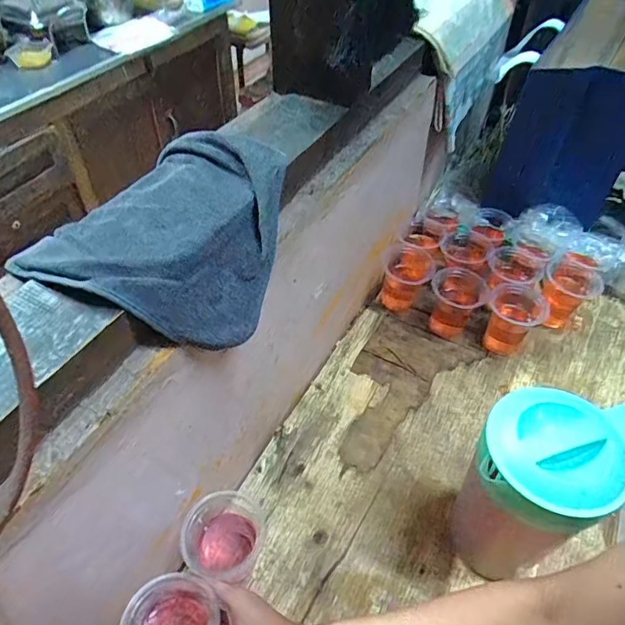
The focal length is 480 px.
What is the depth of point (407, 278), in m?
0.795
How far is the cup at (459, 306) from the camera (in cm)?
80.5
